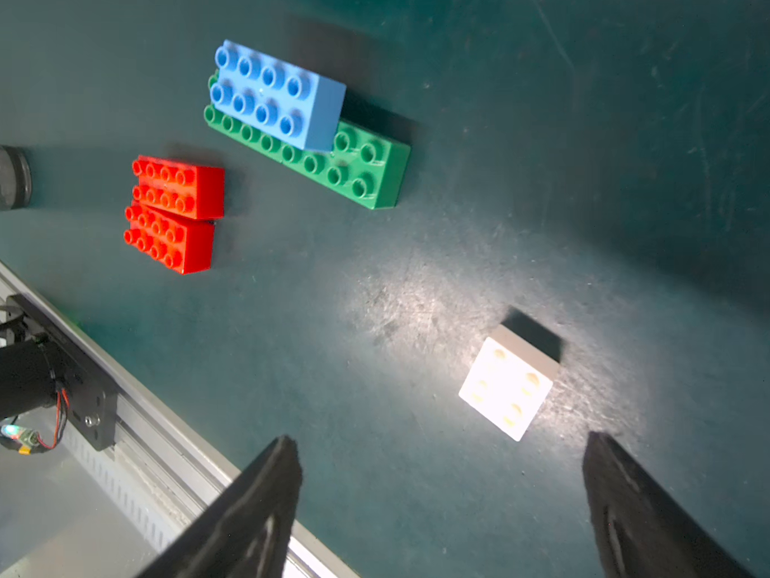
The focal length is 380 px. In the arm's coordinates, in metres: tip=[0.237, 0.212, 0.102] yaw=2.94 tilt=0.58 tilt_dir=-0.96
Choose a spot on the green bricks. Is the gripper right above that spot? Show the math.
Green bricks: at (369, 165)
Where the gripper would land: (504, 360)
Offset right in the picture ~ -0.068 m
Offset up in the picture ~ 0.081 m
Picture right, in the arm's axes = (cos(yaw), sin(yaw)) = (cos(2.94), sin(2.94)) = (-0.980, 0.200)
Picture up, in the arm's axes = (-sin(yaw), cos(yaw)) = (-0.200, -0.980)
Move = offset right * picture right + offset up * picture up = -0.068 * (-0.980, 0.200) + 0.081 * (-0.200, -0.980) = (0.050, -0.093) m
New position = tip + move = (0.237, 0.212) + (0.050, -0.093) = (0.287, 0.119) m
Distance to move = sqrt(0.050**2 + (-0.093)**2) = 0.106 m
Lined up (within 0.02 m)? 0.106 >= 0.02, so no
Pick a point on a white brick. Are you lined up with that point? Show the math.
White brick: at (508, 386)
Where the gripper would land: (504, 360)
Offset right in the picture ~ 0.001 m
Offset up in the picture ~ -0.011 m
Picture right, in the arm's axes = (cos(yaw), sin(yaw)) = (cos(2.94), sin(2.94)) = (-0.980, 0.200)
Picture up, in the arm's axes = (-sin(yaw), cos(yaw)) = (-0.200, -0.980)
Move = offset right * picture right + offset up * picture up = 0.001 * (-0.980, 0.200) + (-0.011) * (-0.200, -0.980) = (0.001, 0.011) m
New position = tip + move = (0.237, 0.212) + (0.001, 0.011) = (0.238, 0.223) m
Distance to move = sqrt(0.001**2 + 0.011**2) = 0.011 m
Lined up (within 0.02 m)? 0.011 < 0.02, so yes
